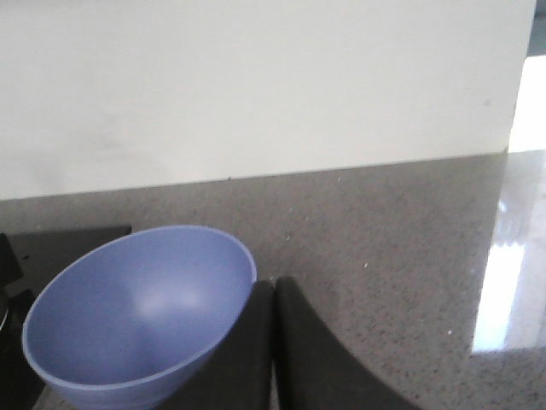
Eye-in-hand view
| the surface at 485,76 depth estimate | 51 cm. |
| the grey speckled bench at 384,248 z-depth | 41 cm. |
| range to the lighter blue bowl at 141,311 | 34 cm. |
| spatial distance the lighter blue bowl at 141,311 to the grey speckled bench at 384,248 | 23 cm. |
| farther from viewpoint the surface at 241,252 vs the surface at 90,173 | The surface at 90,173. |
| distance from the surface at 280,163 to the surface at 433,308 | 29 cm. |
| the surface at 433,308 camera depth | 34 cm. |
